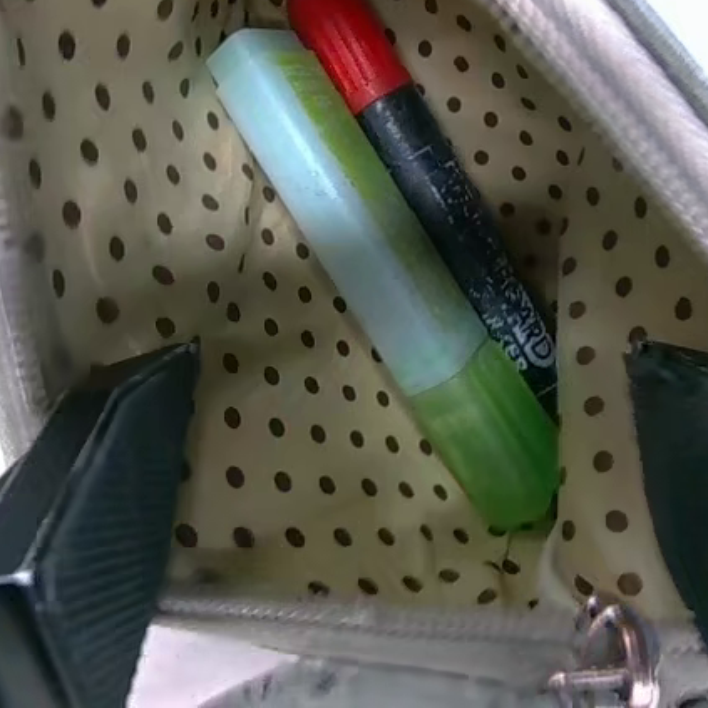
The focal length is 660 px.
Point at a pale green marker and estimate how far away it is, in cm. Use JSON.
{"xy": [375, 266], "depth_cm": 16.0}
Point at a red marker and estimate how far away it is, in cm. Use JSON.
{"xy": [417, 156], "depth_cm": 16.8}
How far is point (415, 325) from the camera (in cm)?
16.0
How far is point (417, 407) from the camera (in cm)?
15.5
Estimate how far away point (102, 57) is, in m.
0.101
